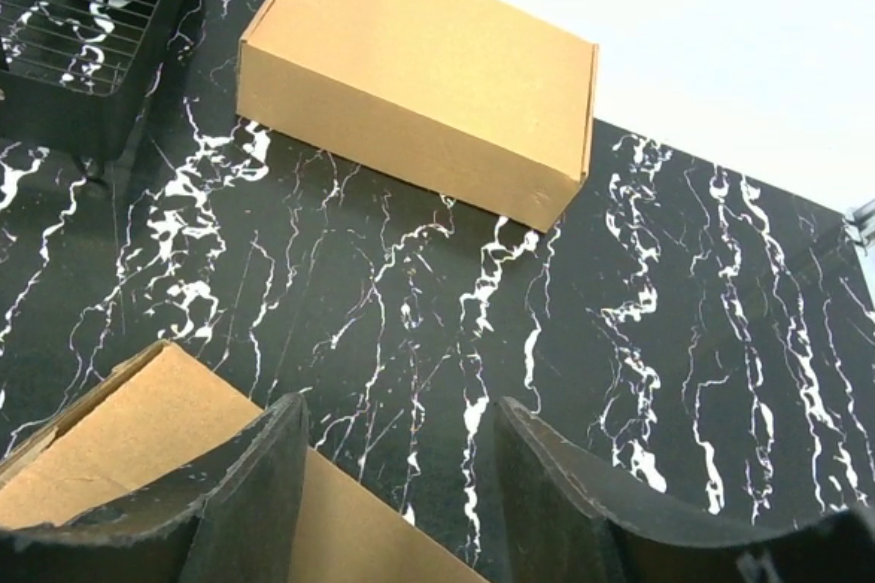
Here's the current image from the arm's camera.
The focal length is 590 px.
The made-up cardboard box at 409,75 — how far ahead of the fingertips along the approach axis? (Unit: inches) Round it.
13 in.
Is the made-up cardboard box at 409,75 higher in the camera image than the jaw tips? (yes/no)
Yes.
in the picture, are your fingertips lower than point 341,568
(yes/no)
No.
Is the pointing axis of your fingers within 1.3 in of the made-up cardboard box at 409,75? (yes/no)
No.
